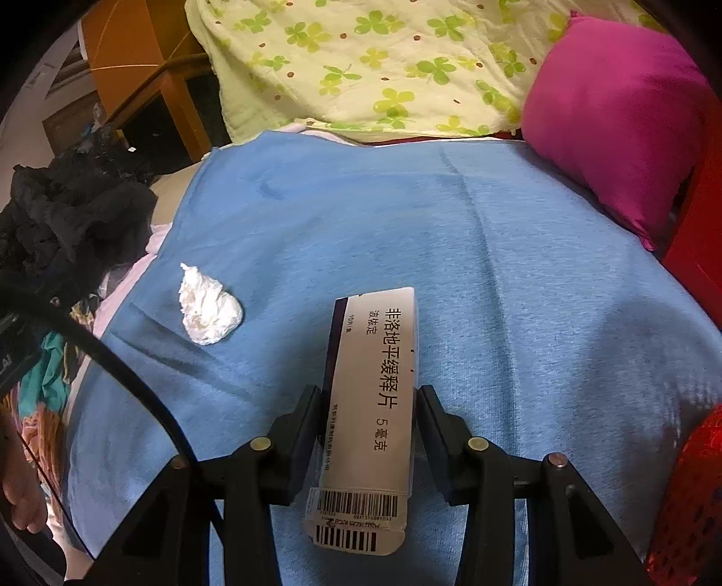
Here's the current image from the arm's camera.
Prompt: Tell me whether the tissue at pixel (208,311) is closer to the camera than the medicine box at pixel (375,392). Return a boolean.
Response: False

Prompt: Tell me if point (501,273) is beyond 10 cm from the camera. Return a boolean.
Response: True

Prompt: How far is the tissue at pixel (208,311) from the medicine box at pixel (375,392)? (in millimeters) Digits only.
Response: 179

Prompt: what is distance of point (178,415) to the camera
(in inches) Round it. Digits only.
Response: 7

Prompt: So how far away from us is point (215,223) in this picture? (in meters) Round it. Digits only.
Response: 0.39

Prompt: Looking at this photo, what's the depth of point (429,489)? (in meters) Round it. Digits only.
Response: 0.12

